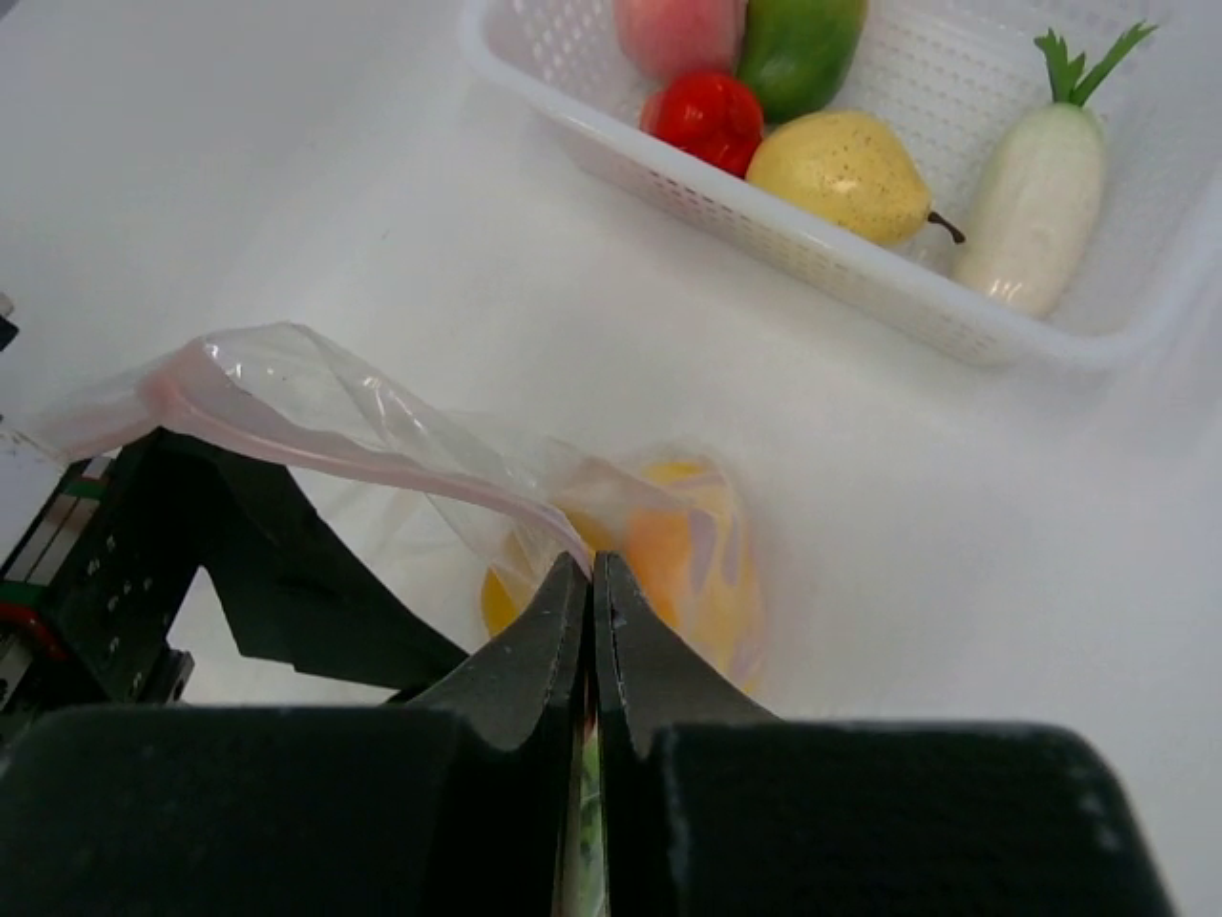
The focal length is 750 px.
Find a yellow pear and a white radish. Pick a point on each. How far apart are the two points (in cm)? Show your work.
Yellow pear: at (842, 167), depth: about 34.5 cm
White radish: at (1037, 205), depth: about 35.5 cm
Offset in the image plane: about 9.8 cm
Depth offset = 35.5 - 34.5 = 1.0 cm
Total distance = sqrt(offset in the image plane^2 + depth offset^2) = sqrt(9.8^2 + 1.0^2) = 9.9 cm
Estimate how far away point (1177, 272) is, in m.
0.296
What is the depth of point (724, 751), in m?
0.033
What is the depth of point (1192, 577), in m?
0.359
